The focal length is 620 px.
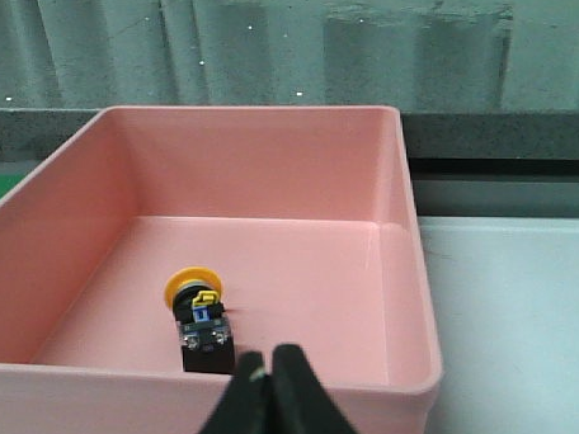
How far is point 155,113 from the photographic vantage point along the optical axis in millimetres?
510

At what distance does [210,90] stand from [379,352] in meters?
0.307

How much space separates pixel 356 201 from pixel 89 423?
330 mm

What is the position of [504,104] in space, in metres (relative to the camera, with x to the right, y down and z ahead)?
(0.174, -0.091, 0.517)

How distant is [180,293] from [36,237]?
3.92 inches

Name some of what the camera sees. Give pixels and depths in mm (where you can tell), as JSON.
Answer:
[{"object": "pink bin", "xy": [396, 189]}, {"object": "button", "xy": [198, 316], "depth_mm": 357}]

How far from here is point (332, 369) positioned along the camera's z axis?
373 mm

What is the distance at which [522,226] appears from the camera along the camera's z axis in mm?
535

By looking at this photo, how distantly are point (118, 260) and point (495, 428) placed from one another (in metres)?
0.295

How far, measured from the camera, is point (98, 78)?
0.627 m

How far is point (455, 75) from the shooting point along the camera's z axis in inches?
23.57

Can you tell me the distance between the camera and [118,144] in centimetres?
51.9

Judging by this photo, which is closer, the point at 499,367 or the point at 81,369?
the point at 81,369

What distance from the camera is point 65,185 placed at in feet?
1.410

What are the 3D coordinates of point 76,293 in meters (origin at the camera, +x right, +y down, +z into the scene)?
(-0.152, 0.055, 0.441)

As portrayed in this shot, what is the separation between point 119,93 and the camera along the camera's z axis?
0.575 meters

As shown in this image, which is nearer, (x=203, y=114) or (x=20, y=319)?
(x=20, y=319)

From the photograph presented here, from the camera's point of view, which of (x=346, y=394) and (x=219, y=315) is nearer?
(x=346, y=394)
